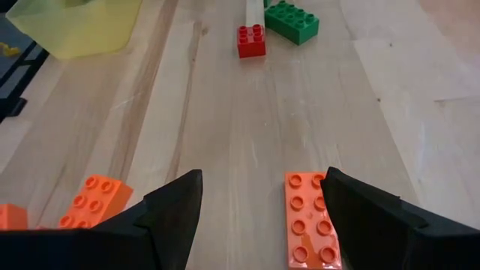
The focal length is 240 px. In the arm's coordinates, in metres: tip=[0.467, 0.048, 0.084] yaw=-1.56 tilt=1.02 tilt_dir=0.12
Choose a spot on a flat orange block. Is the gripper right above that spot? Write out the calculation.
Flat orange block: at (311, 220)
Going straight down, the gripper lands at: (275, 231)
Gap right in the picture ~ 0.025 m
Gap up in the picture ~ 0.001 m
Picture right, in the arm's axes = (cos(yaw), sin(yaw)) = (cos(-1.56), sin(-1.56)) = (0.011, -1.000)
Picture up, in the arm's axes = (-sin(yaw), cos(yaw)) = (1.000, 0.011)
Move = gap right * picture right + gap up * picture up = 0.025 * (0.011, -1.000) + 0.001 * (1.000, 0.011) = (0.001, -0.025) m
Goal = tip + move = (0.467, 0.048) + (0.001, -0.025) = (0.468, 0.023) m
Distance to move = sqrt(0.001**2 + (-0.025)**2) = 0.025 m
Lined up (within 0.02 m)? 0.025 >= 0.02, so no
